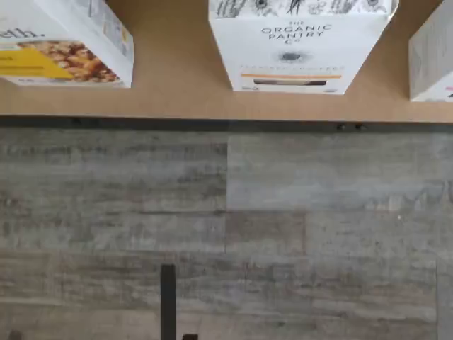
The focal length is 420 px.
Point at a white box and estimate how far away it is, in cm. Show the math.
Pixel: (297, 49)
Opposite edges: (217, 47), (373, 47)
Apparent size = 373 − 217 = 156 px
Physical size ≈ 11.9 cm
Depth = focal length × physical size ÷ apparent size = 420 × 11.9 ÷ 156 = 32.0 cm
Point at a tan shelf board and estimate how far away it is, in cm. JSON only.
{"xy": [177, 88], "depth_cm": 47.0}
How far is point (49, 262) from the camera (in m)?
0.545
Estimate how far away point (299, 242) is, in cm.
51.7
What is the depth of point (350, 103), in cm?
45.3
